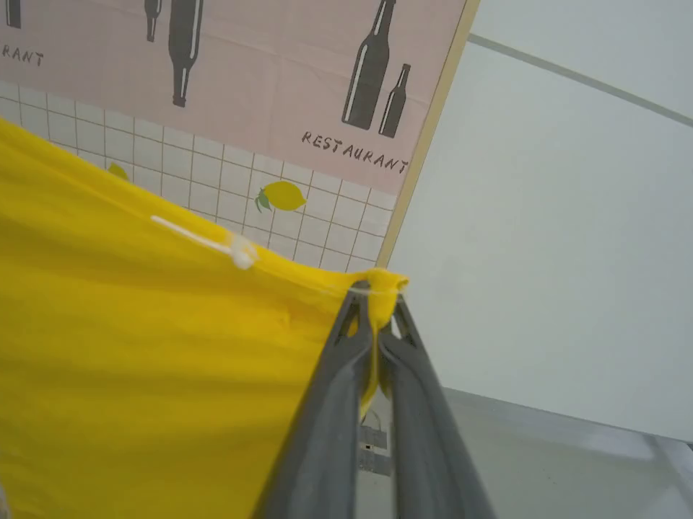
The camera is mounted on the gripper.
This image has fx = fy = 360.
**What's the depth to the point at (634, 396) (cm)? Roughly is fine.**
Roughly 94 cm

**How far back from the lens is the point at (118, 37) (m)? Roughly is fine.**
Roughly 0.53 m

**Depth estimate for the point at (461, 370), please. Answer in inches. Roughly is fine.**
Roughly 37 in

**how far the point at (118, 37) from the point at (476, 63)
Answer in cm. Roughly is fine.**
Roughly 59 cm

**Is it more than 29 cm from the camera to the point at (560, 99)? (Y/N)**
Y

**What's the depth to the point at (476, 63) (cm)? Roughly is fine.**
Roughly 63 cm

